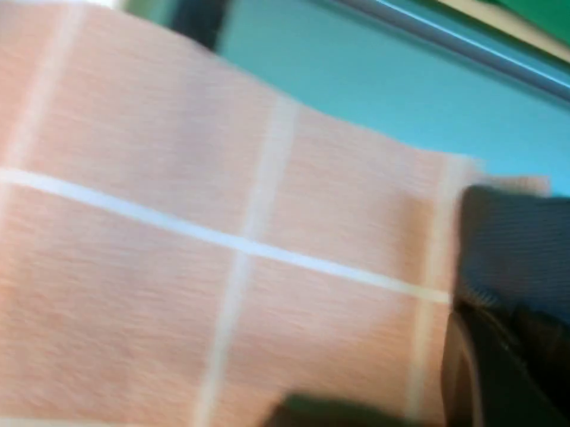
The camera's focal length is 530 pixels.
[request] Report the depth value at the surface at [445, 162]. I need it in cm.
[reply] 13.1 centimetres
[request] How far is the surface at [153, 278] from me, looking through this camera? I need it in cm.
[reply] 10.3 centimetres
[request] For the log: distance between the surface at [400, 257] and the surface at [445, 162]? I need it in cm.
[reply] 2.8 centimetres
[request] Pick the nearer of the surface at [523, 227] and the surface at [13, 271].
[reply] the surface at [13, 271]
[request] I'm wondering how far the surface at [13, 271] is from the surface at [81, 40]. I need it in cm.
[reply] 4.5 centimetres
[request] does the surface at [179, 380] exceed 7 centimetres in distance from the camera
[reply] yes
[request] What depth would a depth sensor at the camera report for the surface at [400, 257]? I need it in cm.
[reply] 12.2 centimetres
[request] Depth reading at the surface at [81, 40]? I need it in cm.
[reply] 10.4 centimetres
